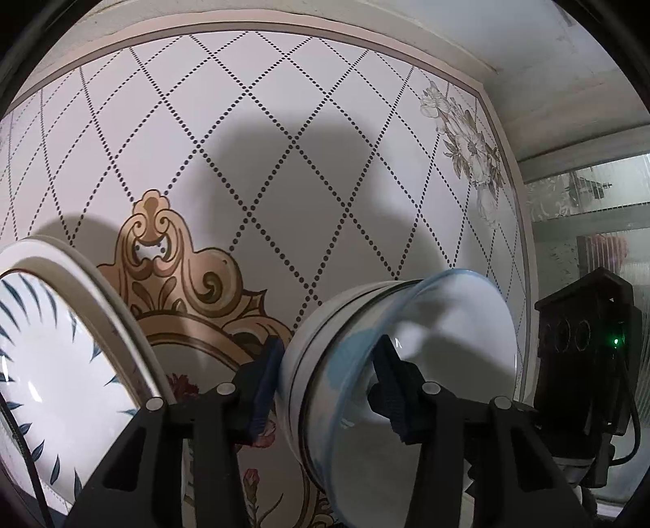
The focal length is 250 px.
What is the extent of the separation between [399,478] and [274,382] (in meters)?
0.084

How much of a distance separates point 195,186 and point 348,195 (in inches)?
4.10

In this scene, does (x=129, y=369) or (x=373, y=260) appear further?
(x=373, y=260)

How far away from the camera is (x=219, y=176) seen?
13.9 centimetres

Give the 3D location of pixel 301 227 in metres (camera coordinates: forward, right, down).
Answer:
(0.157, -0.016, -0.030)

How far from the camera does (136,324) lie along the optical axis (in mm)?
92

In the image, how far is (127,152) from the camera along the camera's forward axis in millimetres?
114

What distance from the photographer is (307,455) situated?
0.070 meters

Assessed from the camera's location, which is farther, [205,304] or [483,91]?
[483,91]

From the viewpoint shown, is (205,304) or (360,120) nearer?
(205,304)

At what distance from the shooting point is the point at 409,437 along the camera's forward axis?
64 mm

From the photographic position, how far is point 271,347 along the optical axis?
10.3 centimetres

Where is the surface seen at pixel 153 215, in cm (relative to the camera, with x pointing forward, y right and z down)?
(12.3, -10.6, -3.7)

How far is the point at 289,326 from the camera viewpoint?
15.2 cm

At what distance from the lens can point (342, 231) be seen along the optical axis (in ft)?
0.548

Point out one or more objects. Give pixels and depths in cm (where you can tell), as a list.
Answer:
- plate (53, 365)
- patterned tabletop (284, 142): 15.5 cm

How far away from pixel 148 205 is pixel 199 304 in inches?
2.82

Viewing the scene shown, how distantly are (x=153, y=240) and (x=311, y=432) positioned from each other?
0.134 meters
